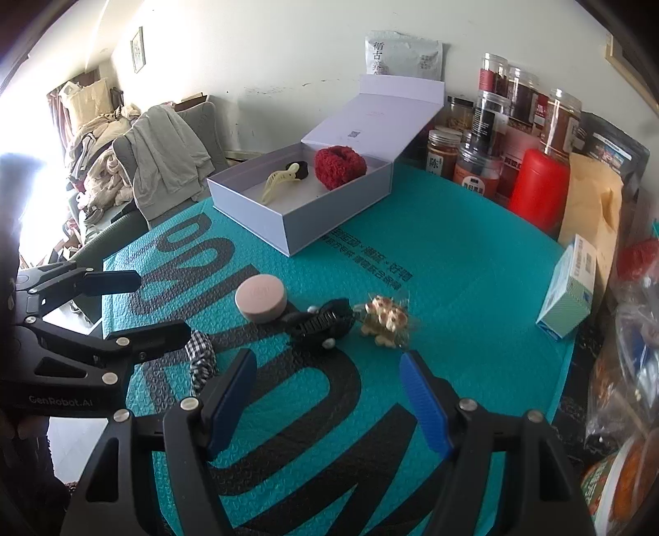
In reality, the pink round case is 5.1 centimetres wide.
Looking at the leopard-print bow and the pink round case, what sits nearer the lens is the leopard-print bow.
